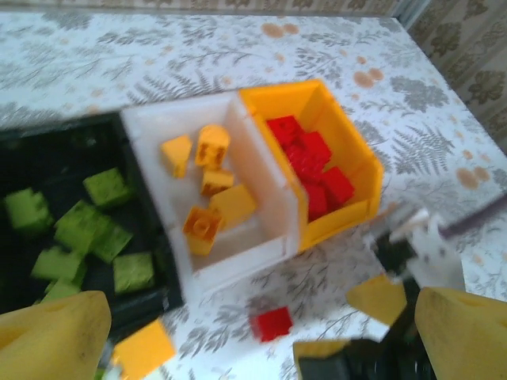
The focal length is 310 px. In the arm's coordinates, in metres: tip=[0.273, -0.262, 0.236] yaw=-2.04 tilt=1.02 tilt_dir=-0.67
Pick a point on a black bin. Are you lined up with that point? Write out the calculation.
Black bin: at (47, 158)
Where the gripper would land if lowered straight down: (187, 348)
Error right in the picture ≈ -0.148 m
Error up in the picture ≈ 0.149 m
Picture right, in the arm's axes = (cos(yaw), sin(yaw)) = (cos(-2.04), sin(-2.04)) = (-0.452, -0.892)
Picture up, in the arm's axes = (-sin(yaw), cos(yaw)) = (0.892, -0.452)
Move = error right × picture right + error up × picture up = -0.148 × (-0.452, -0.892) + 0.149 × (0.892, -0.452) = (0.200, 0.065) m
Goal = tip + move = (0.273, -0.262) + (0.200, 0.065) = (0.473, -0.197) m
Length of the move = √(0.200² + 0.065²) = 0.210 m
Lined up (within 0.02 m)? 0.210 ≥ 0.02, so no
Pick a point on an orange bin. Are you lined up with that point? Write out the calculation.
Orange bin: at (348, 142)
Where the gripper would land if lowered straight down: (187, 348)
Error right in the picture ≈ 0.158 m
Error up in the picture ≈ 0.216 m
Picture right, in the arm's axes = (cos(yaw), sin(yaw)) = (cos(-2.04), sin(-2.04)) = (-0.452, -0.892)
Picture up, in the arm's axes = (-sin(yaw), cos(yaw)) = (0.892, -0.452)
Move = error right × picture right + error up × picture up = 0.158 × (-0.452, -0.892) + 0.216 × (0.892, -0.452) = (0.121, -0.239) m
Goal = tip + move = (0.273, -0.262) + (0.121, -0.239) = (0.394, -0.501) m
Length of the move = √(0.121² + (-0.239)²) = 0.268 m
Lined up (within 0.02 m)? 0.268 ≥ 0.02, so no
